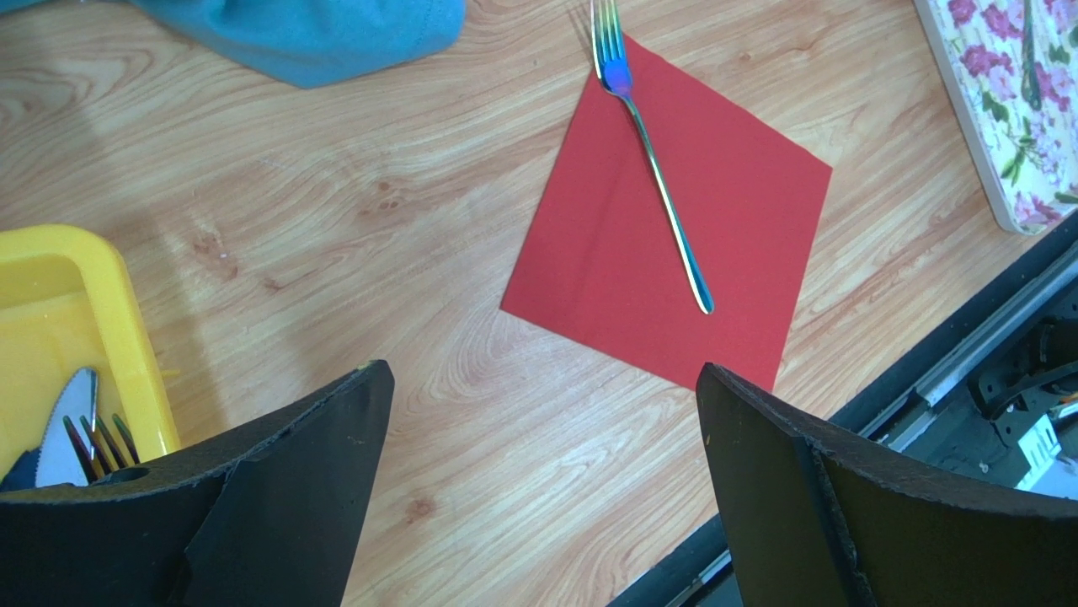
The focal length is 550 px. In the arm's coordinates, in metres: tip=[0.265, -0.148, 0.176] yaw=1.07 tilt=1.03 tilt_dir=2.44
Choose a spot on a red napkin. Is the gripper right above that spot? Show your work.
Red napkin: pixel (600, 289)
Going straight down, the gripper lands at: (450, 374)
Offset right in the picture ≈ 0.092 m
Offset up in the picture ≈ 0.054 m
Picture right, in the arm's axes = (cos(yaw), sin(yaw)) = (cos(1.07), sin(1.07)) = (0.480, 0.877)
Picture up, in the arm's axes = (-sin(yaw), cos(yaw)) = (-0.877, 0.480)
Move = offset right × picture right + offset up × picture up = 0.092 × (0.480, 0.877) + 0.054 × (-0.877, 0.480) = (-0.003, 0.107) m
New position = tip + move = (0.265, -0.148) + (-0.003, 0.107) = (0.262, -0.041) m
Length of the move = √((-0.003)² + 0.107²) = 0.107 m
Lined up (within 0.02 m)? 0.107 ≥ 0.02, so no
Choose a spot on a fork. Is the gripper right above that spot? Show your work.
Fork: pixel (608, 43)
Going straight down, the gripper lands at: (450, 374)
Offset right in the picture ≈ 0.093 m
Offset up in the picture ≈ 0.213 m
Picture right, in the arm's axes = (cos(yaw), sin(yaw)) = (cos(1.07), sin(1.07)) = (0.480, 0.877)
Picture up, in the arm's axes = (-sin(yaw), cos(yaw)) = (-0.877, 0.480)
Move = offset right × picture right + offset up × picture up = 0.093 × (0.480, 0.877) + 0.213 × (-0.877, 0.480) = (-0.142, 0.184) m
New position = tip + move = (0.265, -0.148) + (-0.142, 0.184) = (0.123, 0.036) m
Length of the move = √((-0.142)² + 0.184²) = 0.232 m
Lined up (within 0.02 m)? 0.232 ≥ 0.02, so no
